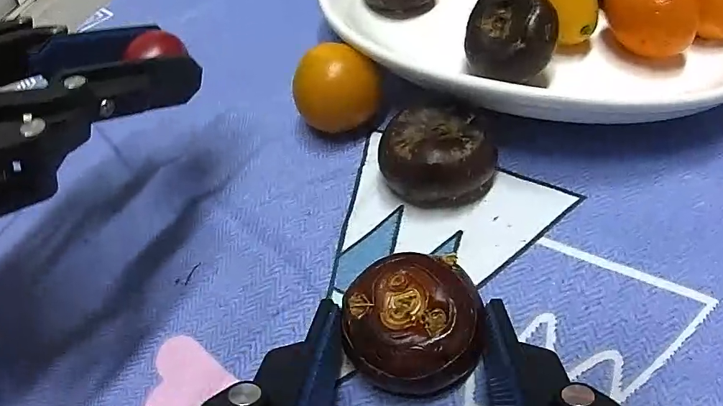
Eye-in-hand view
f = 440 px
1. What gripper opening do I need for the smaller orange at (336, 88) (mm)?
About 36 mm, judging by the image.
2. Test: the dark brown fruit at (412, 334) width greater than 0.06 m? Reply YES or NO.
NO
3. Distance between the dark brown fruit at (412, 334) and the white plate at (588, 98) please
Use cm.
My estimate is 8.8 cm.
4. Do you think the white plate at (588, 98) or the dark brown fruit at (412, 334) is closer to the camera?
The dark brown fruit is closer to the camera.
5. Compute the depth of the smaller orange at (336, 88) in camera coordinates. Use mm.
Around 164 mm.
